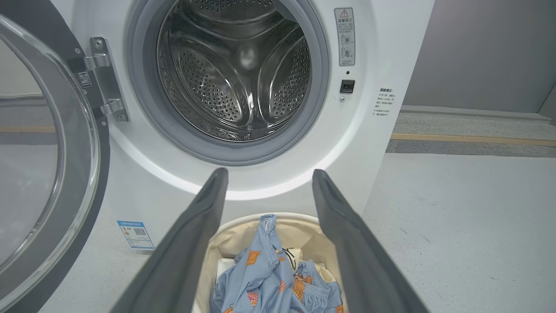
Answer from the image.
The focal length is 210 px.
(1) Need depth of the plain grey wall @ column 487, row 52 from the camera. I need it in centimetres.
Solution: Maybe 123.0 cm.
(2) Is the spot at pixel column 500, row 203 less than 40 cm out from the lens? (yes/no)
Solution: No.
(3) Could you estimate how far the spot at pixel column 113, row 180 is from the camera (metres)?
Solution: It's about 0.439 m away.
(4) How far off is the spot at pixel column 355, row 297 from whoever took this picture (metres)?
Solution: The camera is 0.062 m from the spot at pixel column 355, row 297.
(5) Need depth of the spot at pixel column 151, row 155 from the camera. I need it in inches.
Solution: Somewhere near 16.9 in.
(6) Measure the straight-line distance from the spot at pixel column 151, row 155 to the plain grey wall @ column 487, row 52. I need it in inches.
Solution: About 73.0 in apart.
